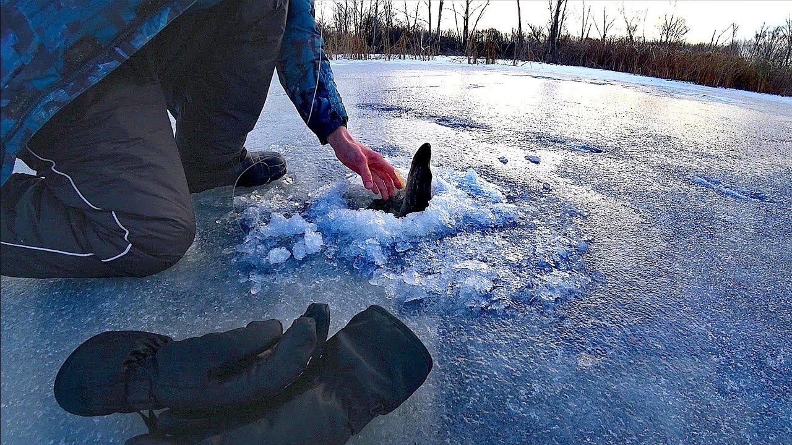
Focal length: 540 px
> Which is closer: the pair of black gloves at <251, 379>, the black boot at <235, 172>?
The pair of black gloves.
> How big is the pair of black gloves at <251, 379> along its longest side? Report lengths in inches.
14.2 inches.
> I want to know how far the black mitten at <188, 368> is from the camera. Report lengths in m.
0.519 meters.
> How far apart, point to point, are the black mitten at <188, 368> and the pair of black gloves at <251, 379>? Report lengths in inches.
2.6 inches.
